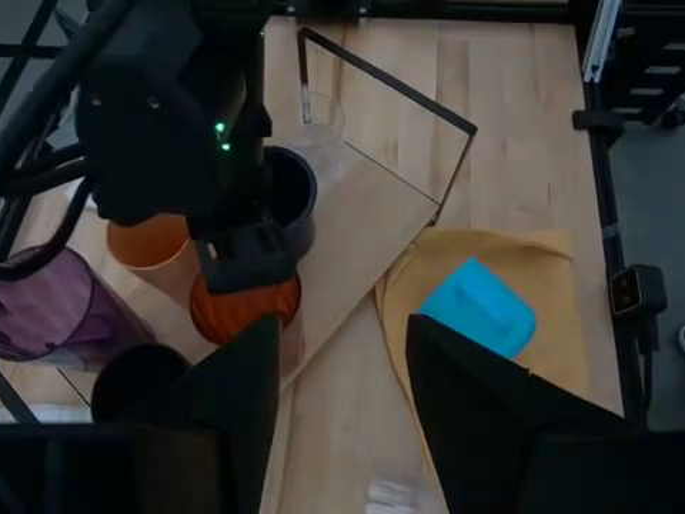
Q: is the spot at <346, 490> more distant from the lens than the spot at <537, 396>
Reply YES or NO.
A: YES
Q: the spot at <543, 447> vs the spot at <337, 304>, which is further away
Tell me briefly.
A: The spot at <337, 304>.
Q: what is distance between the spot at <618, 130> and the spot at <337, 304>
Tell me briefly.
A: That's roughly 446 mm.
